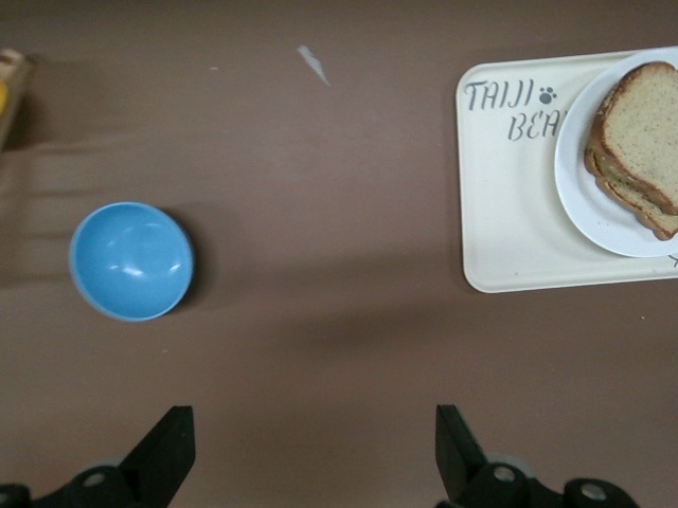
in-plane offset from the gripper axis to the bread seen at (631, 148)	Right: 0.31 m; up: 0.15 m.
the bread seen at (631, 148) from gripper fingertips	0.44 m.
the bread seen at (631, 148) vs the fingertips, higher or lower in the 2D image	Higher.
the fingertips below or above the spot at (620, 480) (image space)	Above.
